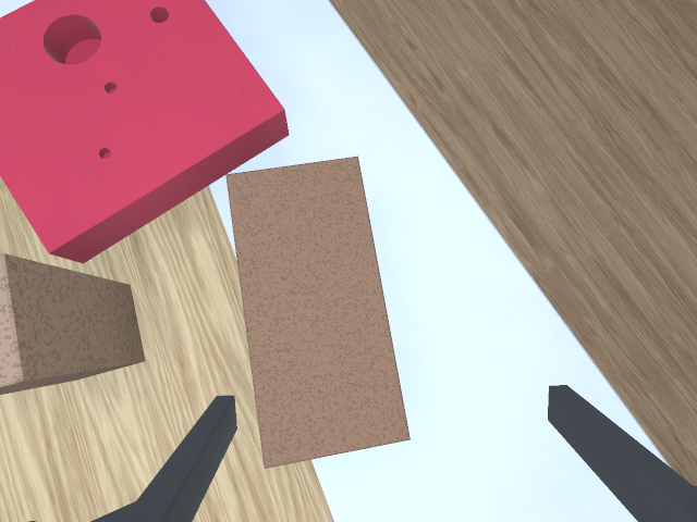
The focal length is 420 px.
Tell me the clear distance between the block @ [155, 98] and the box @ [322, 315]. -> Around 2.2 cm.
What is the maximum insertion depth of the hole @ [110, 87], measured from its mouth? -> Around 0.6 cm.
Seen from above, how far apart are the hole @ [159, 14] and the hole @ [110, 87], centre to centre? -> Around 5.2 cm.
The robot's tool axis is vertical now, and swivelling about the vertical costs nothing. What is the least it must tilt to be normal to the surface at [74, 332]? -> Around 90°.
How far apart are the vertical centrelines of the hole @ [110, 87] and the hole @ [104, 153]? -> Around 3.9 cm.
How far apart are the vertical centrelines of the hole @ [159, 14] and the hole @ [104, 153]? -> Around 8.8 cm.
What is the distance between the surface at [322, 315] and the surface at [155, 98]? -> Around 15.4 cm.
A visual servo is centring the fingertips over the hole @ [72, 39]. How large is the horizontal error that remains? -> Around 24.5 cm.
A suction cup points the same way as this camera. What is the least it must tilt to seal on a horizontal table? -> Around 10°.
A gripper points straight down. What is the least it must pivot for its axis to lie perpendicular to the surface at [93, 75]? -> Around 0°.
